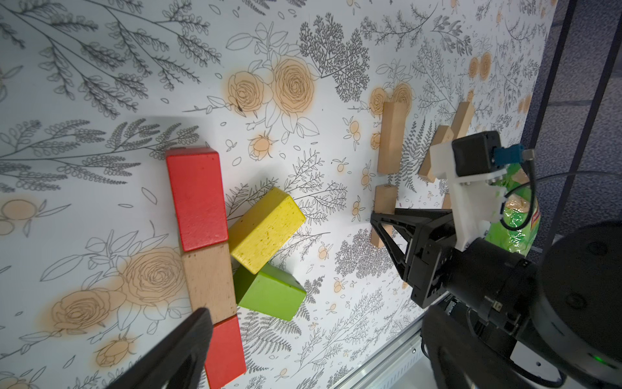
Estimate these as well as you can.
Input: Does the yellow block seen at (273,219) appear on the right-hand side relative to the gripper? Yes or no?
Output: no
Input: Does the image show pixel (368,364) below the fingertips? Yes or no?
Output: yes
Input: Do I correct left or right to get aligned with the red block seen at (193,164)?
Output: left
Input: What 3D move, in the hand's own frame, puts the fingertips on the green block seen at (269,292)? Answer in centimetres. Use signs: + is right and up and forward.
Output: -3.8, -6.4, 6.5
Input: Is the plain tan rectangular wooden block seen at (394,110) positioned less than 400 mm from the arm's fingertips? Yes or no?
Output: yes
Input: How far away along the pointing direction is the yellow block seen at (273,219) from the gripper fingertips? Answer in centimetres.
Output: 7.9
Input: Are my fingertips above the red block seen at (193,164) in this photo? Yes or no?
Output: no
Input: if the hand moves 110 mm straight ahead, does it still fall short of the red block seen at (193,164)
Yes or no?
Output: no
